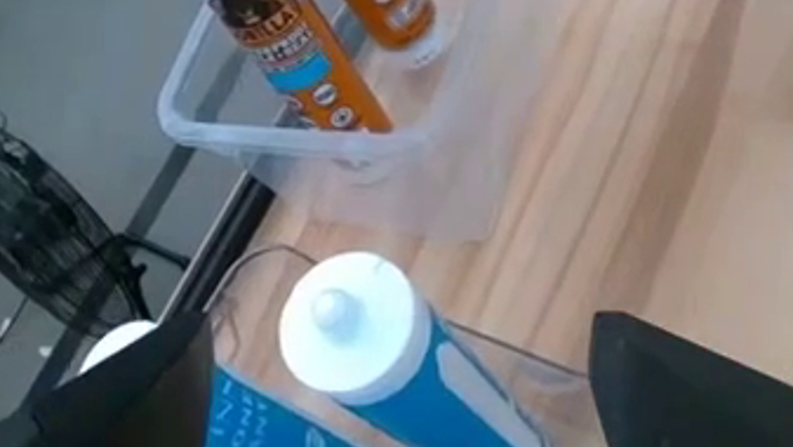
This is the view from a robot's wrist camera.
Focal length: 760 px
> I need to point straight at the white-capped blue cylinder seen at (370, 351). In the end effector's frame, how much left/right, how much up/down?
Left: 0.1 centimeters; down: 6.3 centimeters.
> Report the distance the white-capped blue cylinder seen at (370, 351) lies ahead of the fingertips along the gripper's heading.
10.9 centimeters.
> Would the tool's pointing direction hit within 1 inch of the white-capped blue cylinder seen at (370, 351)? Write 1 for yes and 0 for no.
0
